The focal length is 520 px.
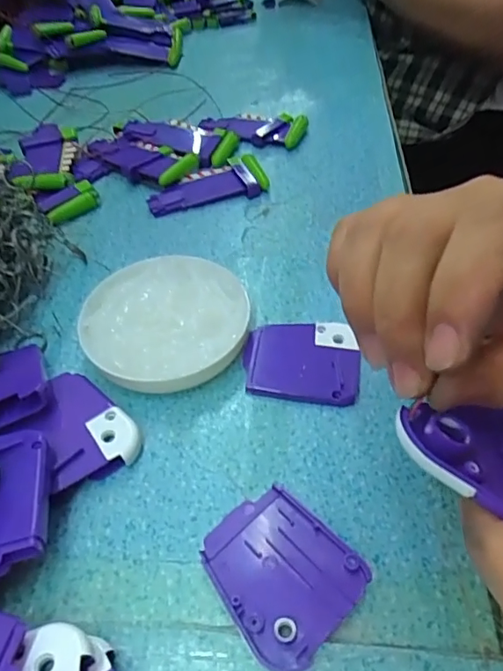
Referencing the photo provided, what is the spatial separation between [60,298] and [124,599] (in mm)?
187

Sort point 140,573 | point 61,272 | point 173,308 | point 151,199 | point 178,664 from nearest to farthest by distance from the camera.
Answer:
point 178,664 < point 140,573 < point 173,308 < point 61,272 < point 151,199

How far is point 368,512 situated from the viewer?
225mm

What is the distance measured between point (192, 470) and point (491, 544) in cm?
14.3

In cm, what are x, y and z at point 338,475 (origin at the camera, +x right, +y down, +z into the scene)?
(4.0, 6.4, 23.7)

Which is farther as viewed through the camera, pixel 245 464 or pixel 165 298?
pixel 165 298

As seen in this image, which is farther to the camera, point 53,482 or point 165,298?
point 165,298

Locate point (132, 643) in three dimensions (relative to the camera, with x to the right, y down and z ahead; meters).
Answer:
(-0.045, 0.116, 0.195)

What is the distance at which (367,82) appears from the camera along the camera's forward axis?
0.512 metres

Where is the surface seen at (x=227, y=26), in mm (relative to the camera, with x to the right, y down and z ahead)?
(-29, -372, 624)

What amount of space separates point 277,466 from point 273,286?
12.0cm

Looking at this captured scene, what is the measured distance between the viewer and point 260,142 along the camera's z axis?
429mm

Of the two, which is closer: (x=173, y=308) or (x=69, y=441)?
(x=69, y=441)

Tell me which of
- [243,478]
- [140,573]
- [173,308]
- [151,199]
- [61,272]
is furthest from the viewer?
[151,199]

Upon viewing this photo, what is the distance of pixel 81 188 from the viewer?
384mm

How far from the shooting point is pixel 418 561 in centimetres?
21.1

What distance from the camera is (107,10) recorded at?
606 millimetres

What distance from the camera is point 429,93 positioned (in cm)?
63.6

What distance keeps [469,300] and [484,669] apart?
0.144 m

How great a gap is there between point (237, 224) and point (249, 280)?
0.057m

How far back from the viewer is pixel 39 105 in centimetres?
50.6

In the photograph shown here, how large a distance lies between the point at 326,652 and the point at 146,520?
9.0cm

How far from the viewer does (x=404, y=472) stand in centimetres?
23.7
